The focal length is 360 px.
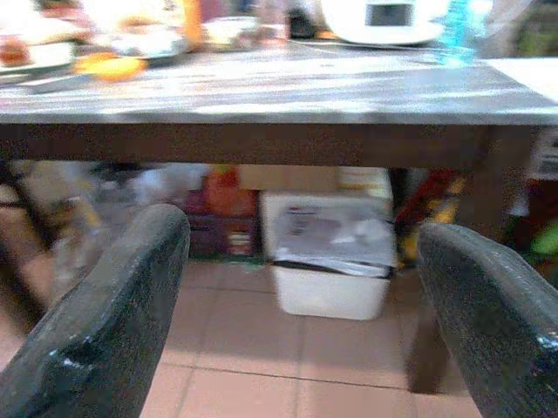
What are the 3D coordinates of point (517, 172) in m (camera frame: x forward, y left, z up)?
(0.492, -0.326, 0.047)

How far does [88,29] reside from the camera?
1.020 metres

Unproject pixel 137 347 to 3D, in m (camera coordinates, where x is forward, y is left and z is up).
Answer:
(0.068, 0.028, -0.027)

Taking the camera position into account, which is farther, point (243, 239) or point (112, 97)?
point (243, 239)

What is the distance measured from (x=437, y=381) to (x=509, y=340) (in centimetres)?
90.9

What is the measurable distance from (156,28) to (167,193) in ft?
1.912

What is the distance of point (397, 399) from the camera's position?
0.841 m

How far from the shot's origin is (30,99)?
56.4cm

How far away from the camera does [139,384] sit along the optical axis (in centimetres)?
7.2

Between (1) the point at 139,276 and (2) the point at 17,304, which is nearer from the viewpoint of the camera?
(1) the point at 139,276

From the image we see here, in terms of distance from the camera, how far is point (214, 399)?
866mm

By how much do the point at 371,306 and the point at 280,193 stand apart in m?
0.415

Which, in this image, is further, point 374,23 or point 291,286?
point 291,286

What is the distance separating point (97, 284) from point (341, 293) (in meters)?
0.928

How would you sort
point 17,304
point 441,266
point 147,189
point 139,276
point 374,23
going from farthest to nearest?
point 147,189
point 17,304
point 374,23
point 441,266
point 139,276

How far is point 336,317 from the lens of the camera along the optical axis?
1022 millimetres

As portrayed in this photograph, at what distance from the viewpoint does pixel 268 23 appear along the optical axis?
35.53 inches

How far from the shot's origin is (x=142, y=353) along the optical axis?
0.071 metres

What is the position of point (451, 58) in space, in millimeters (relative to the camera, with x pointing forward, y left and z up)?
(630, -300, 264)

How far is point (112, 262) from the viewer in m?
0.070

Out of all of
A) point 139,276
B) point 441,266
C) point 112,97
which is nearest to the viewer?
point 139,276

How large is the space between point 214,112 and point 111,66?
29.0cm

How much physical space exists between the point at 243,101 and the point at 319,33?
0.557m
